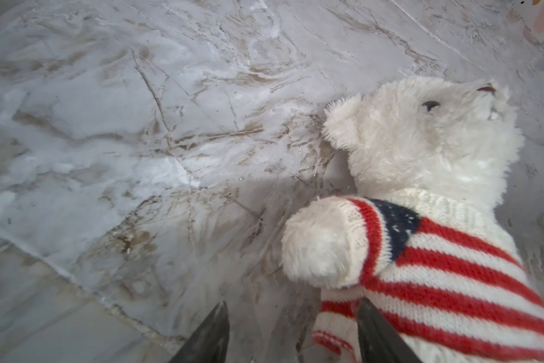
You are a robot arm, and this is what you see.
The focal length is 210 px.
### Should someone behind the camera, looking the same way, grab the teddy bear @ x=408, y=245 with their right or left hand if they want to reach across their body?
left

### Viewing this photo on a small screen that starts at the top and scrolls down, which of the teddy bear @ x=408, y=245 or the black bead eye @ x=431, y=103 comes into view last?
the teddy bear

